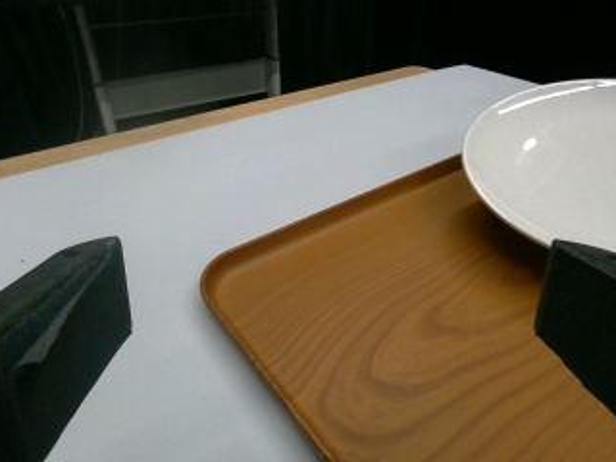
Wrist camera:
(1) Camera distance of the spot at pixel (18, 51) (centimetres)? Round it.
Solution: 143 centimetres.
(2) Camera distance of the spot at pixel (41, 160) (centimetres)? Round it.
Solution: 46 centimetres.
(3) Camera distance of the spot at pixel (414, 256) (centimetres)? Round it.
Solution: 29 centimetres.
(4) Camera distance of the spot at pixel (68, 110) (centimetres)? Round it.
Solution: 161 centimetres.
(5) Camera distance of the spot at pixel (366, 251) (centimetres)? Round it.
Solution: 30 centimetres.
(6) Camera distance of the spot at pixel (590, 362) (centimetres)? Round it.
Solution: 8 centimetres.
